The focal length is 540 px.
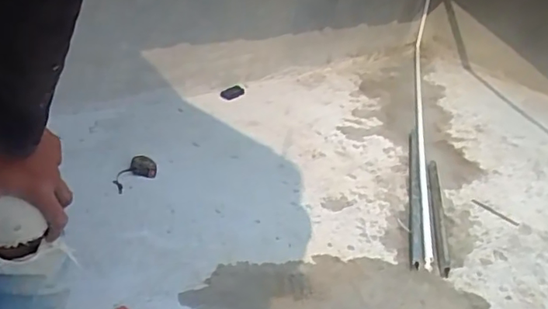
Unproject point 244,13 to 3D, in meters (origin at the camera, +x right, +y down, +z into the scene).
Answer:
(-0.114, -0.537, 2.063)

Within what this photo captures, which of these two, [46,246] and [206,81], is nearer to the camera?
[46,246]

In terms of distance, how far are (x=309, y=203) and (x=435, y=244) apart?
0.369 m

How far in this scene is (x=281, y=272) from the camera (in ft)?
4.206

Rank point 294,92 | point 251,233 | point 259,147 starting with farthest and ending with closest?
point 294,92, point 259,147, point 251,233

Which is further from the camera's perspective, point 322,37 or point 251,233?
point 322,37

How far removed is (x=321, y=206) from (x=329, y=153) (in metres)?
0.340

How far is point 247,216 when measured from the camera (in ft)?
4.858

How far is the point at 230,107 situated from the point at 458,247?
1.009 metres

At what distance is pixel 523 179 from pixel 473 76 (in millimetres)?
945

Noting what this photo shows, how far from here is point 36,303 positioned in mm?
680

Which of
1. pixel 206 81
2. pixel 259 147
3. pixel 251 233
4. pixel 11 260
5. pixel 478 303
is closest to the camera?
pixel 11 260

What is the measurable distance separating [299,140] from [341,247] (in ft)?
1.990

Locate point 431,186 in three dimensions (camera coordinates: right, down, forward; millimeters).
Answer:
(493, 101, 1699)

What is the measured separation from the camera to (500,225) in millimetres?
1578

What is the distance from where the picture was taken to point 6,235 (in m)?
0.577

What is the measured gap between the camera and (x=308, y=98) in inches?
90.41

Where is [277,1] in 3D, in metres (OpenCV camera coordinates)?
(0.014, -0.611, 2.168)

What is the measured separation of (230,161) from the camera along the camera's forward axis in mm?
1728

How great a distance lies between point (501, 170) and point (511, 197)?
0.186 meters

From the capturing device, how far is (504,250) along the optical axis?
4.854 ft

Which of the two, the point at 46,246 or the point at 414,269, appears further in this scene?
the point at 414,269

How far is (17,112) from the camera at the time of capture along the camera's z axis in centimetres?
48.4
